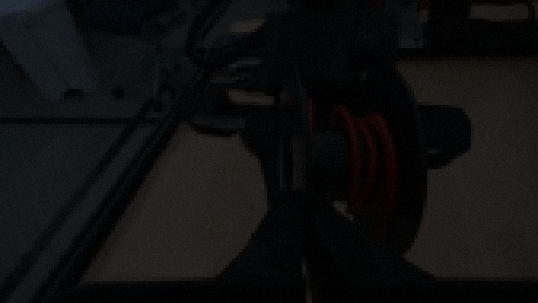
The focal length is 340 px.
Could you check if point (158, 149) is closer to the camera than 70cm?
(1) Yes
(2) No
1
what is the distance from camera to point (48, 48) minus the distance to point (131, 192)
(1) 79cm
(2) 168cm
2
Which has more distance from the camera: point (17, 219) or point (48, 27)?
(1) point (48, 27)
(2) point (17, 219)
1
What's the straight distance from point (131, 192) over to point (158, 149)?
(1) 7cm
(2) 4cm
1
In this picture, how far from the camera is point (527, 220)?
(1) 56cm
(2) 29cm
2
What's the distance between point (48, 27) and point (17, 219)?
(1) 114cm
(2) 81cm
1
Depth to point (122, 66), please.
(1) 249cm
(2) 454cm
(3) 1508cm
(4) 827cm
1
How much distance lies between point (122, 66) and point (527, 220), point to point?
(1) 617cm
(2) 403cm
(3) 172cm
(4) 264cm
4
